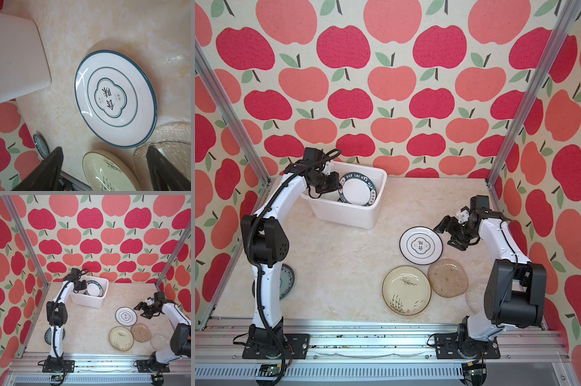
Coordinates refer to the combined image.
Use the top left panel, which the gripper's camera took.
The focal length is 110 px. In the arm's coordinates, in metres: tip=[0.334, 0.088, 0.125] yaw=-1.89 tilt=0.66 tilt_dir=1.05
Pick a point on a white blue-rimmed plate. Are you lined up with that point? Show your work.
White blue-rimmed plate: at (115, 99)
Going straight down, the gripper lands at: (142, 106)
Offset right in the picture ≈ -0.053 m
Offset up in the picture ≈ -0.004 m
Picture right, in the arm's axes = (cos(yaw), sin(yaw)) = (cos(-1.89), sin(-1.89)) = (-0.314, -0.949)
Picture up, in the arm's axes = (-sin(yaw), cos(yaw)) = (0.949, -0.314)
Move = offset right · picture right + offset up · picture up = -0.053 · (-0.314, -0.949) + (-0.004) · (0.949, -0.314) = (0.013, 0.052) m
New position = tip + move = (0.334, 0.088) + (0.013, 0.052) = (0.347, 0.140) m
Distance to move = √(0.013² + 0.052²) = 0.054 m
Lined up (within 0.02 m)? 0.054 ≥ 0.02, so no
